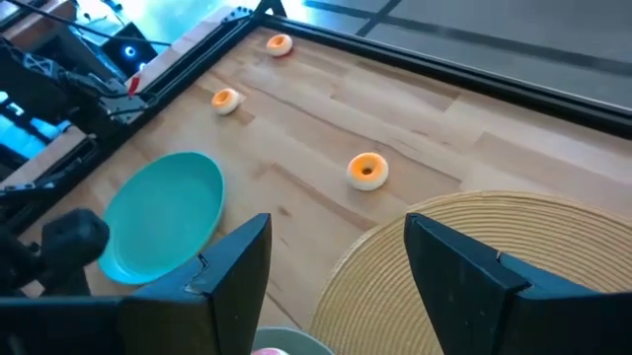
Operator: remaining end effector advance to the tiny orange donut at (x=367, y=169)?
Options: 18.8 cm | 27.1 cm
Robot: 27.1 cm
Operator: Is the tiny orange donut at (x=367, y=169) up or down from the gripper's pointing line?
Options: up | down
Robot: down
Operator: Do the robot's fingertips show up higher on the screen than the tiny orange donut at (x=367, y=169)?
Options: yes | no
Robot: no
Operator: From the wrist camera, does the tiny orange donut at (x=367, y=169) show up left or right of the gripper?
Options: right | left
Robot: right
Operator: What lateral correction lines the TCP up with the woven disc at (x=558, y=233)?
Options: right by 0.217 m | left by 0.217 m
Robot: right by 0.217 m
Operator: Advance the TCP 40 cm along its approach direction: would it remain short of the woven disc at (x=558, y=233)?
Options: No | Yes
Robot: No
